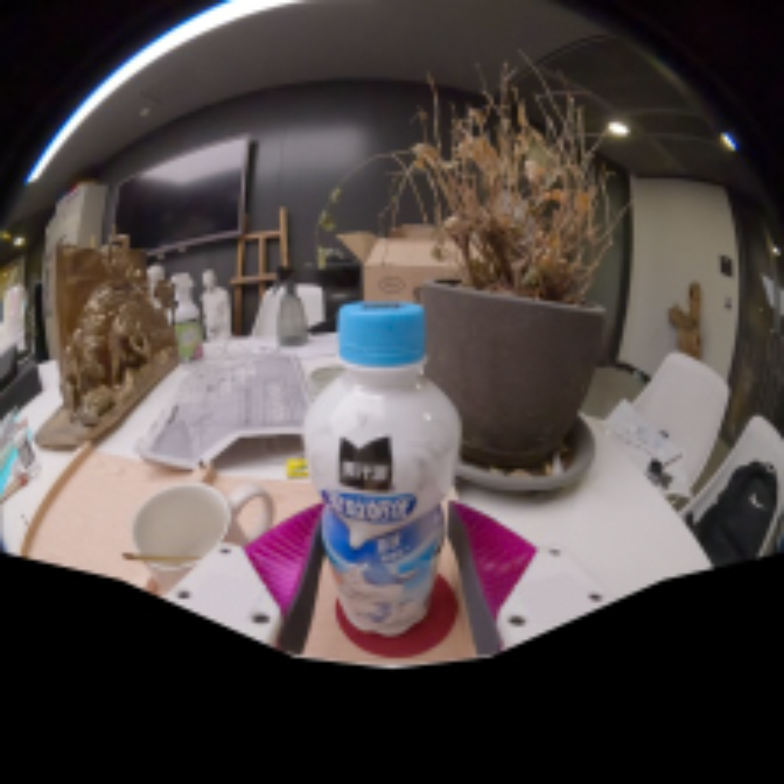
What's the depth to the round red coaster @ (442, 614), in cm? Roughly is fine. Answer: 18 cm
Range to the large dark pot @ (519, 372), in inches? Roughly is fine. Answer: 10 in
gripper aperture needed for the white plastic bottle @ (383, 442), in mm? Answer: 51 mm
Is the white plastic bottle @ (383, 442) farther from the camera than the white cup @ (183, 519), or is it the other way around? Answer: The white cup
